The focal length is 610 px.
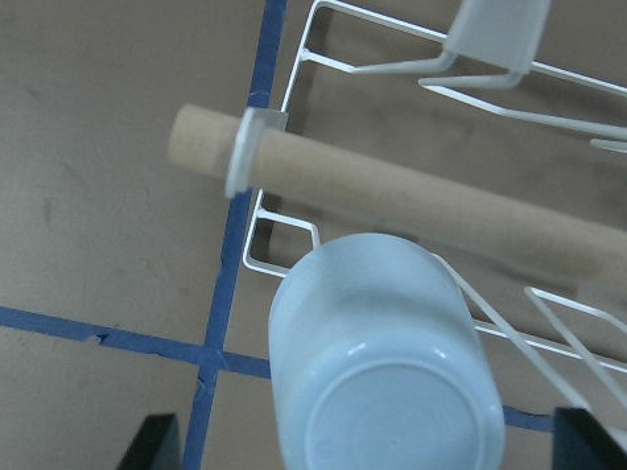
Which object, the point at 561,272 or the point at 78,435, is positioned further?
the point at 78,435

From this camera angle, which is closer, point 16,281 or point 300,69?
point 300,69

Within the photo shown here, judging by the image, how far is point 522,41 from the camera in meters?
0.14

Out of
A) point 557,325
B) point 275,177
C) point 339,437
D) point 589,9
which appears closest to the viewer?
point 275,177

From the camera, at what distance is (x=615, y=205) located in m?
0.30

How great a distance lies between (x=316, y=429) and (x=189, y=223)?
0.17 m

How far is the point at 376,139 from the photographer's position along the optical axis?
0.979 ft

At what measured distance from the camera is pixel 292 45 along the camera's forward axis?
29.2 centimetres

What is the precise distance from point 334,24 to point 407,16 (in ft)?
0.12

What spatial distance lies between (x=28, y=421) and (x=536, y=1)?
0.31 metres

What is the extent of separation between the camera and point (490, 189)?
302mm

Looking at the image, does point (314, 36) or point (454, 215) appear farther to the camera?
point (314, 36)

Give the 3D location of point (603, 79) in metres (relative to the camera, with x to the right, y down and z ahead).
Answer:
(0.140, -0.075, 0.293)

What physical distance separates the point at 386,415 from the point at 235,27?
20.7 centimetres

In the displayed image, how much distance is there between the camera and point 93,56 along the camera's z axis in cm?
29.4

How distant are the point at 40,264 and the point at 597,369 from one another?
0.29 m

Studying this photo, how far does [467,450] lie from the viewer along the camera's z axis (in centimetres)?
15.5

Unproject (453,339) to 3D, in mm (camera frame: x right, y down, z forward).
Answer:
(35, 27, 157)

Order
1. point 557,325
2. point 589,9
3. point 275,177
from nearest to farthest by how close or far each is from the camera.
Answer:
point 275,177
point 589,9
point 557,325

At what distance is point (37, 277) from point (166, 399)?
90mm

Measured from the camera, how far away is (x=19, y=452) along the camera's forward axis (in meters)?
0.33

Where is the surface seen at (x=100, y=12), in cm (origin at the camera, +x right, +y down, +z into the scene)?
(-10.2, -10.7, 29.1)

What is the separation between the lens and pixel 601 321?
1.021ft
